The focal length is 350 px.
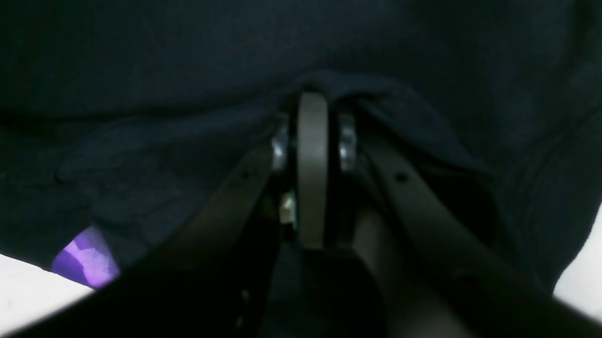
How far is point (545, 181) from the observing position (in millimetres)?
123

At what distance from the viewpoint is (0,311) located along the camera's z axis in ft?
0.823

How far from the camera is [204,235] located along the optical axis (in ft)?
0.226

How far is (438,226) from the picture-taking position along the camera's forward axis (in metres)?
0.066

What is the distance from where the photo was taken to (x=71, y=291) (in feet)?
0.754
